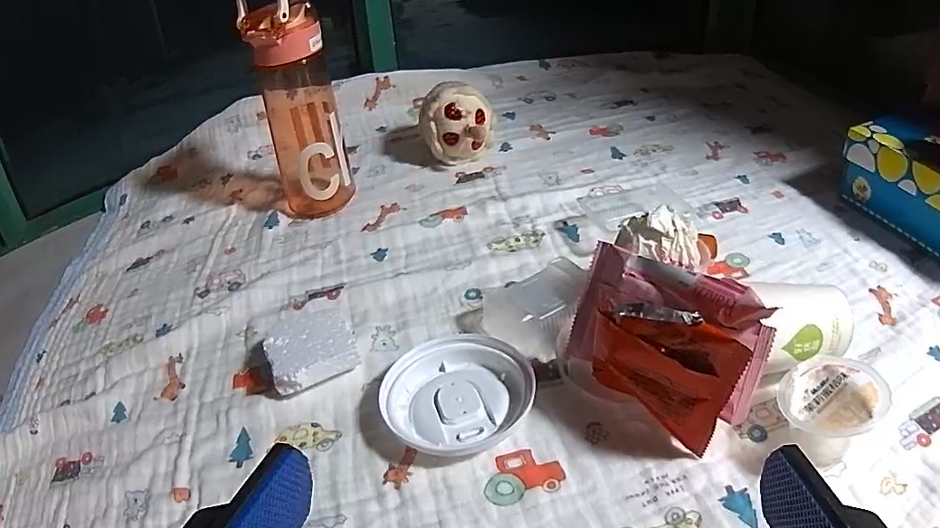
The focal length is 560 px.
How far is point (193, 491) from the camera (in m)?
0.286
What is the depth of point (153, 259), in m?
0.483
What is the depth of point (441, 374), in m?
0.362
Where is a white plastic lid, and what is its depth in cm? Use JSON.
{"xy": [453, 395], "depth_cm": 34.3}
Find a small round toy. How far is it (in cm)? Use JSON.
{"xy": [453, 122], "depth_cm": 55.4}
